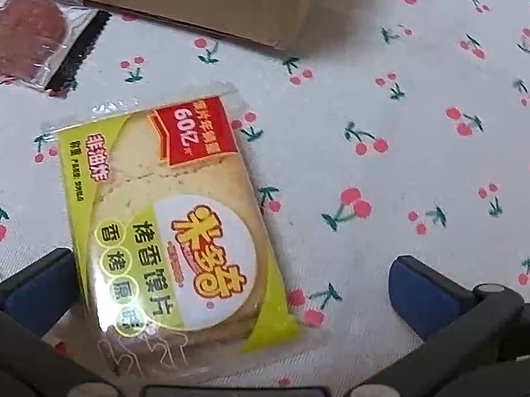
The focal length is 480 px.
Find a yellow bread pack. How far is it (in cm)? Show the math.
Position in the image: (182, 287)
Edge pixels: (78, 268), (261, 217)
Apparent size = sqrt((261 - 78)^2 + (268 - 217)^2) = 190 px
Real size ≈ 5.7 cm
Distance from the camera = focal length * real size / apparent size = 480 * 5.7 / 190 = 14.4 cm
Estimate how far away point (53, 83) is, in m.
0.183
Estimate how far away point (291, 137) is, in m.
0.177
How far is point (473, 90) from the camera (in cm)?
18.9
